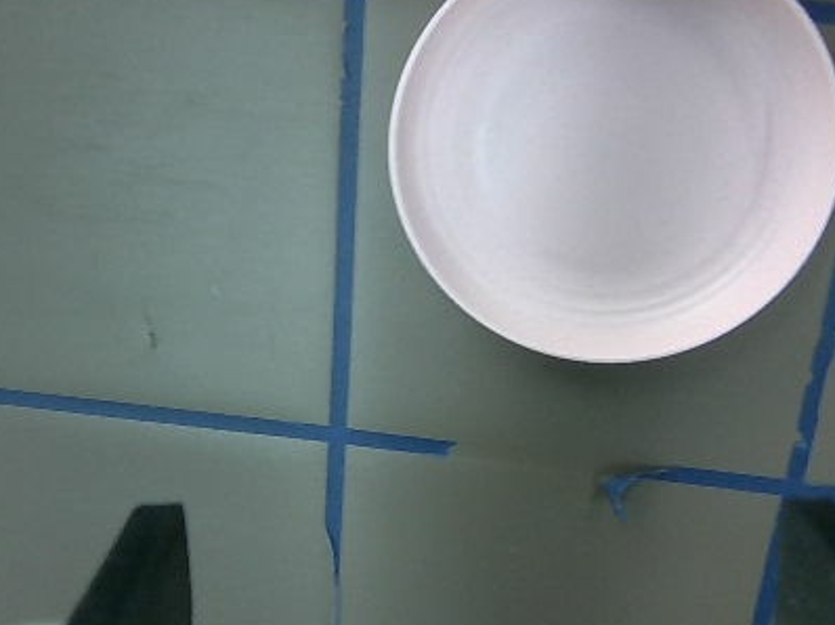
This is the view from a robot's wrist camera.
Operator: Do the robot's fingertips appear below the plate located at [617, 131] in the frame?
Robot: yes
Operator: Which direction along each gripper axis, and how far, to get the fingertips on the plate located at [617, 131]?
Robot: 7.7 cm to the right, 4.7 cm up, 30.9 cm forward
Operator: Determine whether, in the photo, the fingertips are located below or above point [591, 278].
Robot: below
